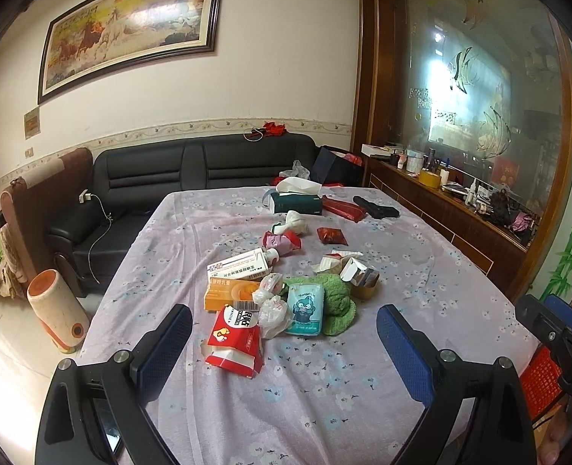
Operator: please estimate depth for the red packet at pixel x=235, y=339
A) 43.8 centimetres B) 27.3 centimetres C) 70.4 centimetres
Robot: B)
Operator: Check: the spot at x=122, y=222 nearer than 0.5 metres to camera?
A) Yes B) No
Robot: B)
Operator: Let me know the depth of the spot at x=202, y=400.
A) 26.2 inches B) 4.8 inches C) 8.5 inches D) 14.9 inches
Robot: C)
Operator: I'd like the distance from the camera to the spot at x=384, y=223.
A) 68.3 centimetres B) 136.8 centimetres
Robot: A)
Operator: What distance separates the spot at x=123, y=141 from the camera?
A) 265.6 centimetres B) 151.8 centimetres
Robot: B)
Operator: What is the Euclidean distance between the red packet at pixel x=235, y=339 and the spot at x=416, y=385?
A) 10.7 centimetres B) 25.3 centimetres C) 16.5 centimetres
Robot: B)
